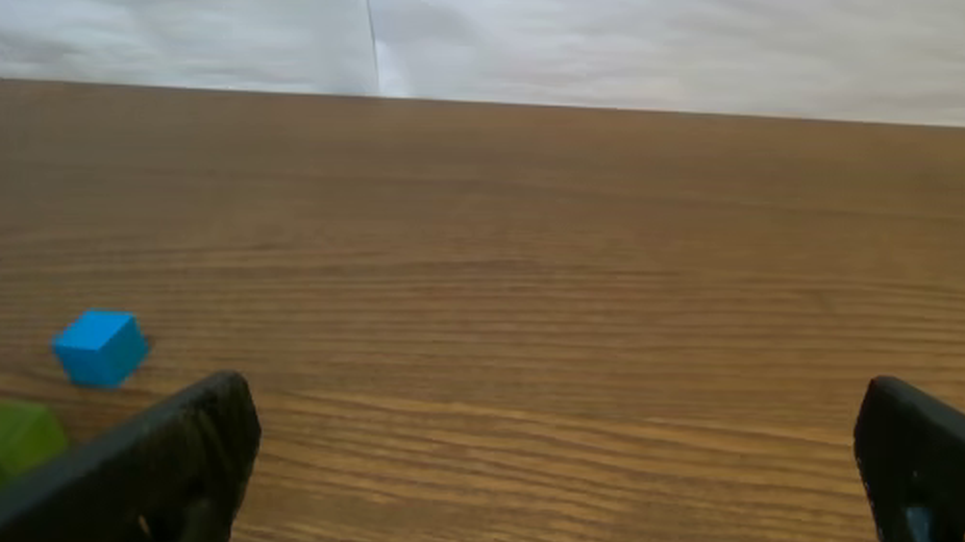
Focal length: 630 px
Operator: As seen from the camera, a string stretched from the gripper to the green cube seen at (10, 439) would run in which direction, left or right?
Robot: left
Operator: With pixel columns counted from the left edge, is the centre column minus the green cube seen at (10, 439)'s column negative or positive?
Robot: positive
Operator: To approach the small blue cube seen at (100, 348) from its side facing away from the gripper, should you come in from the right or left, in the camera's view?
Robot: left
